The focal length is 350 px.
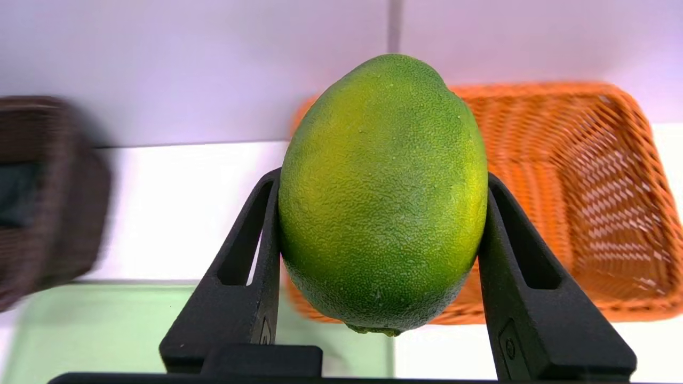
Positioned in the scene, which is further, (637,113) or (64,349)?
(64,349)

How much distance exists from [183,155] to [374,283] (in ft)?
1.29

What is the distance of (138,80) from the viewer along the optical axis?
1.024 ft

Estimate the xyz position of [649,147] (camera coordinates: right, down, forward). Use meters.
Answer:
(0.245, -0.038, 0.276)

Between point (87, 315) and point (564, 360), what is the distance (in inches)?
17.04

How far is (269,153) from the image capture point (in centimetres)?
40.5

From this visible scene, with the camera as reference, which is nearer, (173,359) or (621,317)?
(173,359)

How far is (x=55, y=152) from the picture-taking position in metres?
0.30

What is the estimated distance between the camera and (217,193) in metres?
0.40

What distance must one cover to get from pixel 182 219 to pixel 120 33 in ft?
0.65

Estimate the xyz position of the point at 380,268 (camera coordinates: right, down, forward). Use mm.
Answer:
(9, 18, 84)

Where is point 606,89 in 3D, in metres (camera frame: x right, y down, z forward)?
(0.228, -0.091, 0.298)

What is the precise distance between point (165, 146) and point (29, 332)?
9.35 inches

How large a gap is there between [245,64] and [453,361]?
12.58 inches

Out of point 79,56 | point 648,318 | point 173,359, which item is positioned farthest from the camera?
point 79,56

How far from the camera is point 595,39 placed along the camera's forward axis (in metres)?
0.26

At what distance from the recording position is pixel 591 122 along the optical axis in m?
0.32

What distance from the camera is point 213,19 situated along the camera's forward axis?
25.0 cm

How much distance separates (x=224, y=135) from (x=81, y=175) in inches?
5.68

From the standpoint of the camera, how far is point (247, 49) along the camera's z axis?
276 mm

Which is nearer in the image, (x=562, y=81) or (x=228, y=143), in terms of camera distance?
(x=562, y=81)

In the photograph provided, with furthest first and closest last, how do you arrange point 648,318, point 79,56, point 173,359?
point 79,56 > point 648,318 > point 173,359

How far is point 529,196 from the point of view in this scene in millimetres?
347
